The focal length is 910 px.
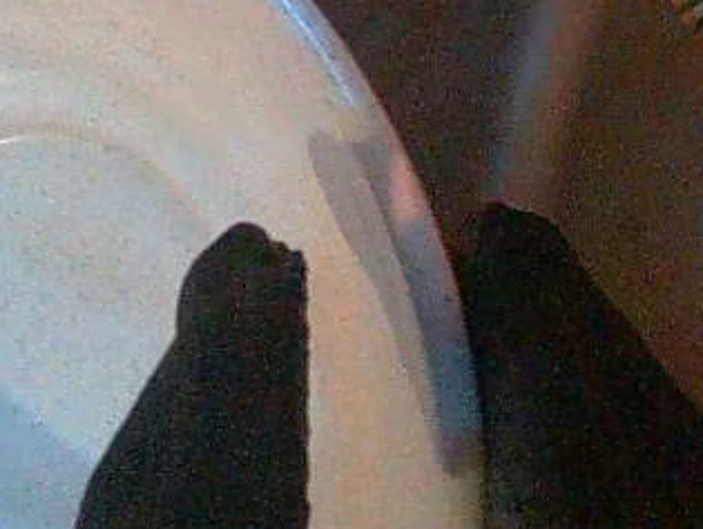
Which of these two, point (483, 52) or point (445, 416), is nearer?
point (445, 416)

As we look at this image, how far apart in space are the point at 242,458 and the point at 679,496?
32 millimetres

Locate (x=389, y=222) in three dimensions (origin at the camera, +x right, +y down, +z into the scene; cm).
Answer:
(0.4, -0.4, 8.5)

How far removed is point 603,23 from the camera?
413 mm

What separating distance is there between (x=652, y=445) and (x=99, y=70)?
9.1 centimetres

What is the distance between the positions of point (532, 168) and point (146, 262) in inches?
12.81

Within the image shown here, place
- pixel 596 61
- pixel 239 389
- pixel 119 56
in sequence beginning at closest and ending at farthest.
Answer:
pixel 239 389 < pixel 119 56 < pixel 596 61

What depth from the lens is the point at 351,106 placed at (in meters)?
0.09

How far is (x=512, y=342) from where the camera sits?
3.11 inches

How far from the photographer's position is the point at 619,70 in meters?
0.41

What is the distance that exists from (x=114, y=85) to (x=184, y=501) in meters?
0.08

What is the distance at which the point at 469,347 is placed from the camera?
0.09 meters

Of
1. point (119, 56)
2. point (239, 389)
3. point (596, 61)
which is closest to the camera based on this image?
point (239, 389)

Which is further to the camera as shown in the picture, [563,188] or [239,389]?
[563,188]

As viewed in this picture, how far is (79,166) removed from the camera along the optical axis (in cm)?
13.8

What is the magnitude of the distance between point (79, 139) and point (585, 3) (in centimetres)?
33.8

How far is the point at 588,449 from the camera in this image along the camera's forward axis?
7.0 centimetres

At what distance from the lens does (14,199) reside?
0.14 metres

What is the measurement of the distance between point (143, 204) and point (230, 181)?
0.067ft

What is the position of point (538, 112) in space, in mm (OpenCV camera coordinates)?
(90, -73, 435)

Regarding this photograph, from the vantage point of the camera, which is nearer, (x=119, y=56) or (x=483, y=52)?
(x=119, y=56)

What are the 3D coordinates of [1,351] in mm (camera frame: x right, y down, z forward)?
(-60, 15, 151)

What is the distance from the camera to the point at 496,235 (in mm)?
89
